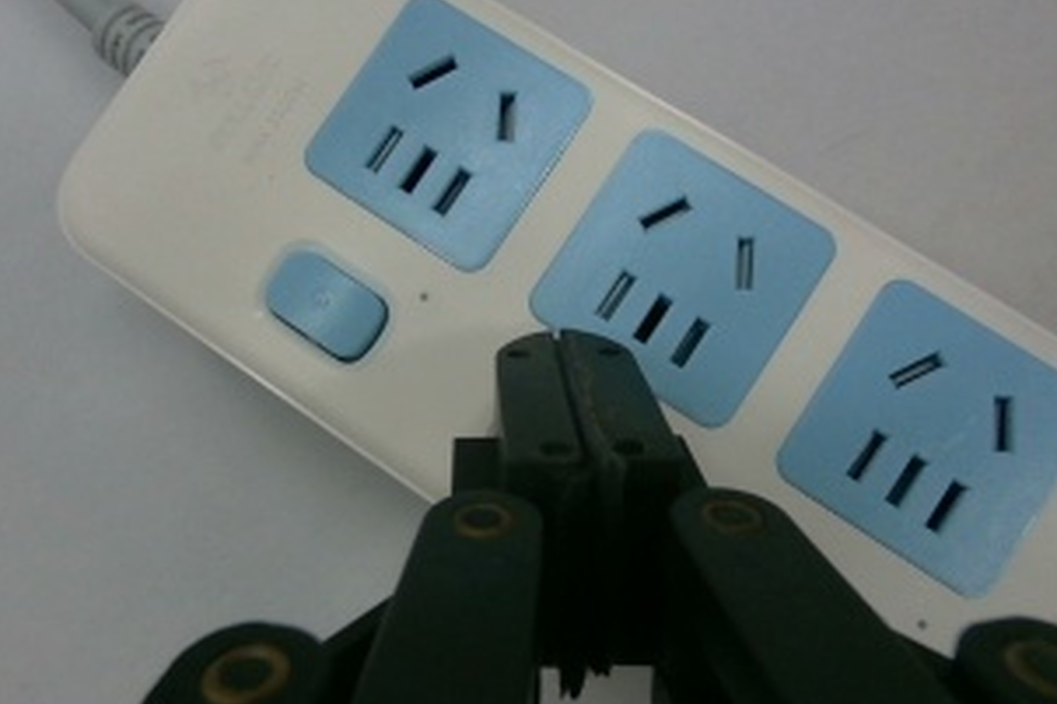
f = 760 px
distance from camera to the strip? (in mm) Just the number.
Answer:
113
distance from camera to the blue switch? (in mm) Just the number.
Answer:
115
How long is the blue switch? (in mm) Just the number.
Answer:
18
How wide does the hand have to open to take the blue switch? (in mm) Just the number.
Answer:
11
